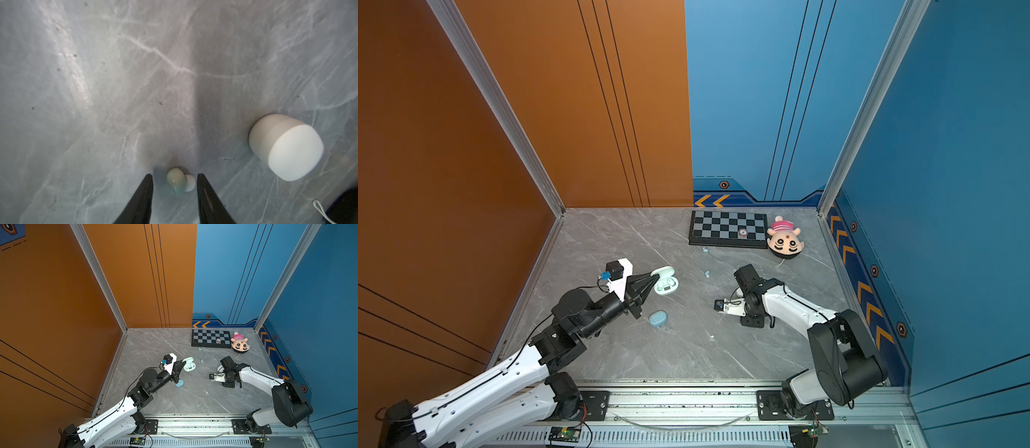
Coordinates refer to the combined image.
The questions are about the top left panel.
Operator: Tell me which way, left or right, the TCP should go for the white charging case seen at (x=284, y=147).
Robot: To bring the tool in line with the white charging case seen at (x=284, y=147), nudge it right.
Operator: Work out how much the end effector should move sideways and vertically to point at the mint earbud seen at (x=176, y=183). Answer in m.
Robot: For the TCP to aim directly at the mint earbud seen at (x=176, y=183), the required in-plane correction is 0.002 metres right and 0.008 metres down.
Operator: I'm the arm. In my wrist camera, how far is the white charging case seen at (x=284, y=147) above or below where I'm pointing, in m?
Robot: Relative to where the jaws point in the wrist view, the white charging case seen at (x=284, y=147) is 0.025 metres up.
